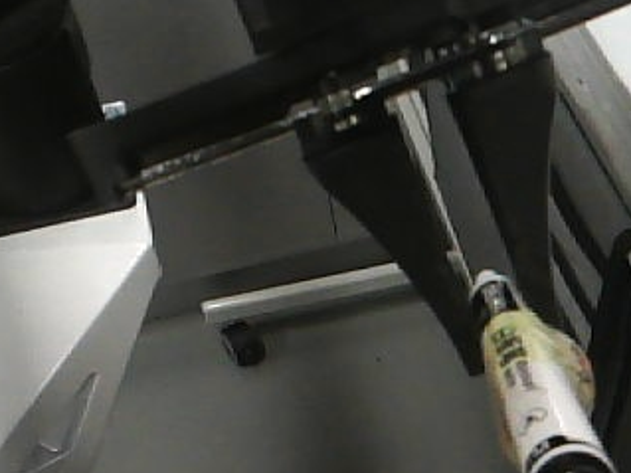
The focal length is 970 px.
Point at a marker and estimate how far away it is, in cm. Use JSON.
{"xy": [537, 408], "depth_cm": 17.3}
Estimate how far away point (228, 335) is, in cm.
139.5
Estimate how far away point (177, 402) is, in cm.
139.0
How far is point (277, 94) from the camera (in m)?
0.216
